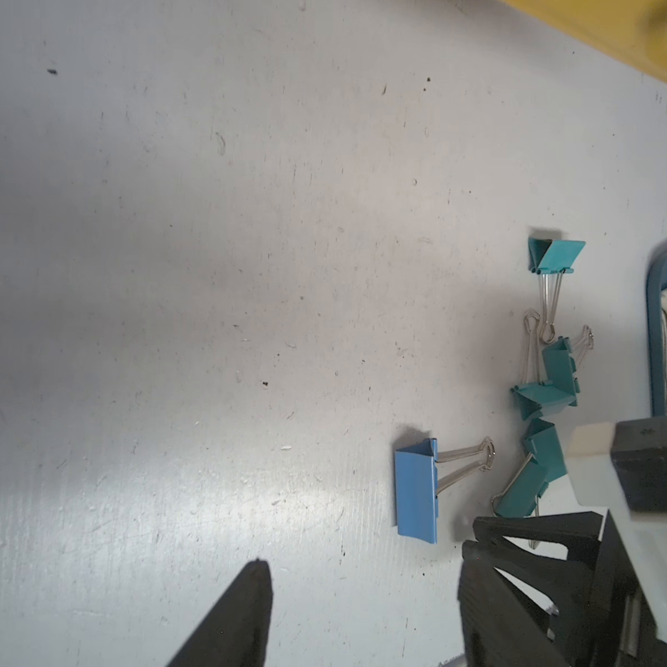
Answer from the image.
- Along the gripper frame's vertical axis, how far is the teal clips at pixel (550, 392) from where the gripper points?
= down 0.072 m
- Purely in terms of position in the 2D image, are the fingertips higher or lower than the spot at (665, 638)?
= higher
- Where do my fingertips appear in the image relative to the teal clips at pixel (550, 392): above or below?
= below
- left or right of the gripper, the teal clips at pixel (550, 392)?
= right
